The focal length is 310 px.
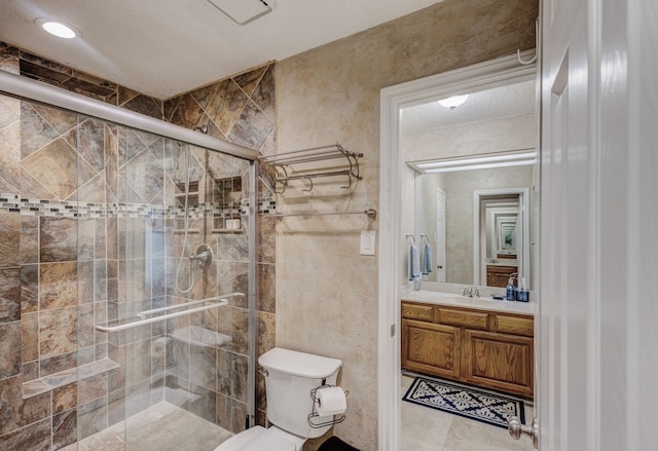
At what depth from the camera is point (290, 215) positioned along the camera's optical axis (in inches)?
69.4

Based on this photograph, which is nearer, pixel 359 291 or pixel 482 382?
pixel 359 291

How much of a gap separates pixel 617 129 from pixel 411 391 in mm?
3012

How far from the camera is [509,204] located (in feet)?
9.86

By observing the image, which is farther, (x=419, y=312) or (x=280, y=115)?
(x=419, y=312)

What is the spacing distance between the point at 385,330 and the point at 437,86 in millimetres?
1179

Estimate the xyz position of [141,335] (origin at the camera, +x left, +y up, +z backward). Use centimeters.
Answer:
(90, -53, -148)

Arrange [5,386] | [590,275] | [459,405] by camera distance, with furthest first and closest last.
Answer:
1. [459,405]
2. [5,386]
3. [590,275]

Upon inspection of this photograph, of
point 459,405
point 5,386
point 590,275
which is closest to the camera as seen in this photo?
point 590,275

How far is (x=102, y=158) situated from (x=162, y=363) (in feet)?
3.35

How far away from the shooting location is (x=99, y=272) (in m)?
1.40

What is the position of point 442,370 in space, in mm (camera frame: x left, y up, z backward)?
(-1009, -1288, -2764)

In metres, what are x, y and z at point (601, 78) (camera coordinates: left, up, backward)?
(-0.24, 0.13, -0.28)

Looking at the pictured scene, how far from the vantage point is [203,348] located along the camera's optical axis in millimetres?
1746

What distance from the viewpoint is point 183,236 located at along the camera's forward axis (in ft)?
5.34

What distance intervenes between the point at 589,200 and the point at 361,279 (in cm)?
133

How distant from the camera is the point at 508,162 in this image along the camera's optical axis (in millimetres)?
2947

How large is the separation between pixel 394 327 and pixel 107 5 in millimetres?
2037

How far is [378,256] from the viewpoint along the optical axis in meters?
1.56

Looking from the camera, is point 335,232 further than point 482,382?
No

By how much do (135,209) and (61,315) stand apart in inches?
36.5

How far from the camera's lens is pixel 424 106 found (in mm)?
2564

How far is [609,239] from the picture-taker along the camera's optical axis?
0.26 m
